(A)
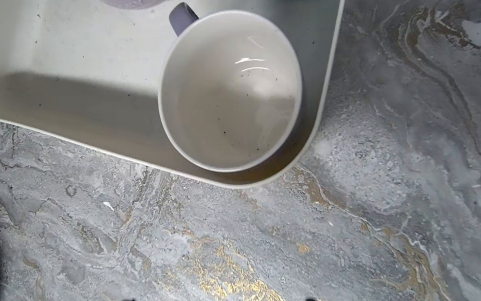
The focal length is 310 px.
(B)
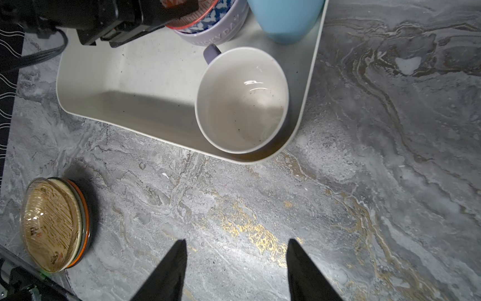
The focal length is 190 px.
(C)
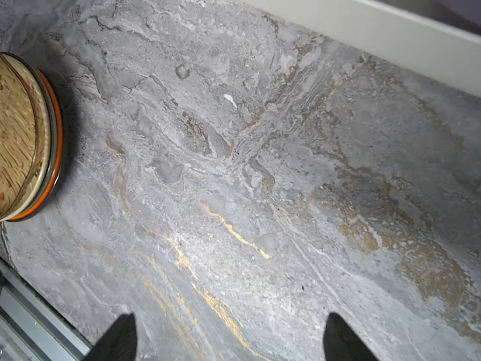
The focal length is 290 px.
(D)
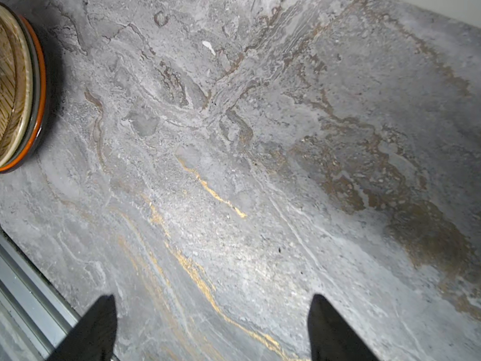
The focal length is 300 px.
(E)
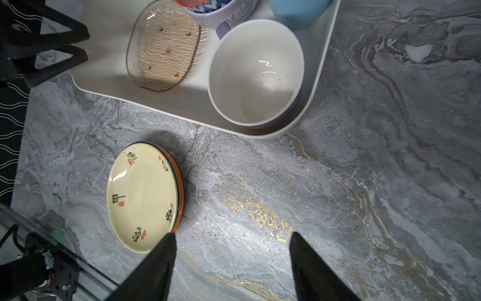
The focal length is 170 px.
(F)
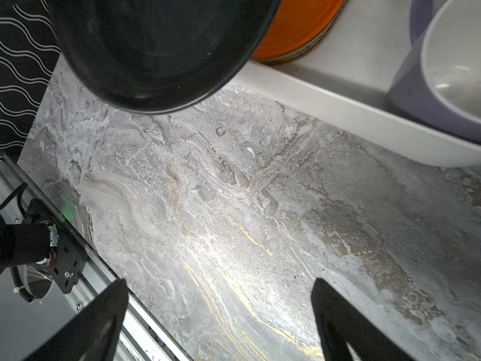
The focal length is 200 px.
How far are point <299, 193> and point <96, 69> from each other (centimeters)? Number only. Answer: 20.6
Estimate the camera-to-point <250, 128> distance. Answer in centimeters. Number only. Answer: 25.4
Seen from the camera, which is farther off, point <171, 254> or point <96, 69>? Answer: point <171, 254>
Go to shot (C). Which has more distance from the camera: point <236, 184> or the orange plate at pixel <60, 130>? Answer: orange plate at pixel <60, 130>
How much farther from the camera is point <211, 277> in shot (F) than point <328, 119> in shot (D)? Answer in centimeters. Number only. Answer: 6.5
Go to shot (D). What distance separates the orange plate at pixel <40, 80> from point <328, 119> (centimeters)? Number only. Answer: 23.9
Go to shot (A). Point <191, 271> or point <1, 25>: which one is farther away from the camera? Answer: point <1, 25>
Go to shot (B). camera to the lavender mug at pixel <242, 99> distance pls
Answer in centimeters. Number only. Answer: 24.3
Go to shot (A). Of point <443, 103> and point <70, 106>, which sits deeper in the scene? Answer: point <70, 106>
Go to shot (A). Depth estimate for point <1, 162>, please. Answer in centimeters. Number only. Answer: 34.5
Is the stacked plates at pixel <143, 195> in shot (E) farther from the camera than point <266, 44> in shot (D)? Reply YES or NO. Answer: YES.
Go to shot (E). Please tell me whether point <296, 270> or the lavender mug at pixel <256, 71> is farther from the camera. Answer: lavender mug at pixel <256, 71>
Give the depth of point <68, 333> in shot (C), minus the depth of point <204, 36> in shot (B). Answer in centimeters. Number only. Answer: 7.2
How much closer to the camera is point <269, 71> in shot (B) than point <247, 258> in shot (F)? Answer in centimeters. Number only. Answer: 6.2
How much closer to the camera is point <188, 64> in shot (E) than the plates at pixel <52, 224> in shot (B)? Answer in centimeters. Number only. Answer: 6.6
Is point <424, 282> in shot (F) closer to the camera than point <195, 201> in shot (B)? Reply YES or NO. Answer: YES.
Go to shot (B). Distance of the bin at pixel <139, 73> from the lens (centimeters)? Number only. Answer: 32.0
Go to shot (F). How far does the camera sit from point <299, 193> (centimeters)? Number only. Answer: 22.7
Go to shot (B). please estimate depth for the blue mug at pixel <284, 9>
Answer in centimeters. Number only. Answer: 16.3
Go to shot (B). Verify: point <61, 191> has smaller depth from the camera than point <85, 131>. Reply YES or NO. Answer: YES.
